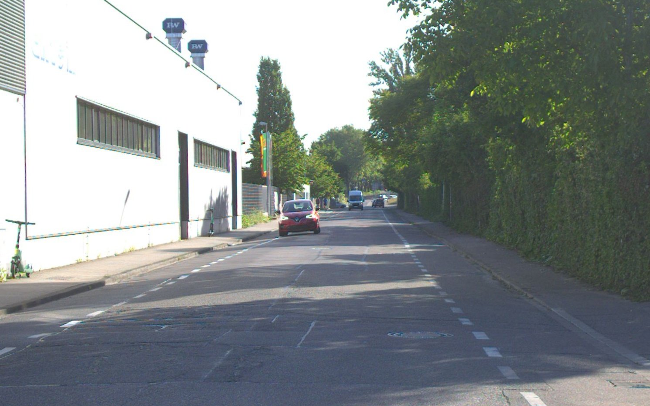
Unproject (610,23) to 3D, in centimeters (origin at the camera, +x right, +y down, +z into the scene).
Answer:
(444, -277, 2343)

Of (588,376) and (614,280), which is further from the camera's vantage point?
(614,280)

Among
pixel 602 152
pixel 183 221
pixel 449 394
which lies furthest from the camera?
pixel 183 221

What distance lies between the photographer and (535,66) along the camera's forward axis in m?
24.8

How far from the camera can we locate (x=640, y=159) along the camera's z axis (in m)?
24.2

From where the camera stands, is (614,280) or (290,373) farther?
(614,280)

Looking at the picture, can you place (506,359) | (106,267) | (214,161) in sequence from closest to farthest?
(506,359)
(106,267)
(214,161)

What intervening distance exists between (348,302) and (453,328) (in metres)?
3.84

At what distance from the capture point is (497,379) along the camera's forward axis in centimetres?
1354

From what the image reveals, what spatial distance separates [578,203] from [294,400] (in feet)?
72.0

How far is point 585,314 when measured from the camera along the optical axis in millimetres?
21695

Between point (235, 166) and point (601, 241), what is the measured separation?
49.0m

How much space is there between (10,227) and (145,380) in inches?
677

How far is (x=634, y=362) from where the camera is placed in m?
15.5

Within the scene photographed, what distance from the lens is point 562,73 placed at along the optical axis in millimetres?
28668

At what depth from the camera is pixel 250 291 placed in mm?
25715

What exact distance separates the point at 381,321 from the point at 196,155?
42384mm

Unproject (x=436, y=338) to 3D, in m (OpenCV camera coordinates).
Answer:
(1.30, 1.56, 17.47)

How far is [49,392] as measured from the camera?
12445 millimetres

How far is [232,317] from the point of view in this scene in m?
19.8

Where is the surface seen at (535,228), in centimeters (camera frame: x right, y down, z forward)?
(602, 72, 4301)

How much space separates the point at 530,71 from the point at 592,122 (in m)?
3.98

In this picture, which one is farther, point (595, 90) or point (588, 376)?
point (595, 90)
